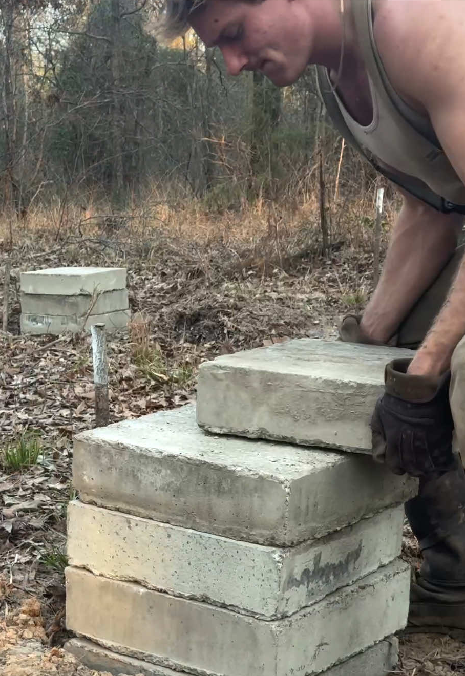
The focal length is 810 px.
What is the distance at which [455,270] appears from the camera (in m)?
2.72

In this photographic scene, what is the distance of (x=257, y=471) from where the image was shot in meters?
2.08

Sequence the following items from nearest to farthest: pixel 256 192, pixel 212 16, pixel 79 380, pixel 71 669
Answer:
pixel 212 16
pixel 71 669
pixel 79 380
pixel 256 192

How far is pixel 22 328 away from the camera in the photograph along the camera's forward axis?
281 inches

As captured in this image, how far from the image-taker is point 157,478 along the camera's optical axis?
88.1 inches

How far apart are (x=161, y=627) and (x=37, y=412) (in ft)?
9.20

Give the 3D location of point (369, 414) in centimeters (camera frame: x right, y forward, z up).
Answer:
(37, 216, -20)

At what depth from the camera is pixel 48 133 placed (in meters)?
9.42

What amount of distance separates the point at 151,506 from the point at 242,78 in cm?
955

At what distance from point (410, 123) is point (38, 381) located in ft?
12.8

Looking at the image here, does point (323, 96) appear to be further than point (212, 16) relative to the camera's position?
Yes

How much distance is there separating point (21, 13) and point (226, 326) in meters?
3.16

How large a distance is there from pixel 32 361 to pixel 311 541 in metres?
4.30

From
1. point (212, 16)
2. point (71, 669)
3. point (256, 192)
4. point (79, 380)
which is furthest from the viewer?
point (256, 192)

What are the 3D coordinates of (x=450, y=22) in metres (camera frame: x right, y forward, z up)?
(0.49, 1.82, 0.71)

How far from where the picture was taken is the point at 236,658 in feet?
7.05

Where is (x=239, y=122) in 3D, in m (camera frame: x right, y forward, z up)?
(0.10, 11.43, 3.04)

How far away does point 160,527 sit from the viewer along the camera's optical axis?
2243 mm

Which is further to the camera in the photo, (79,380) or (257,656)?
(79,380)

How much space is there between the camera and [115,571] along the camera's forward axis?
2339 millimetres

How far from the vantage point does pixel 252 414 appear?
2.30m

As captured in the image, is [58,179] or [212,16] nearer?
[212,16]

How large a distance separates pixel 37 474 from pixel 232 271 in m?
5.42
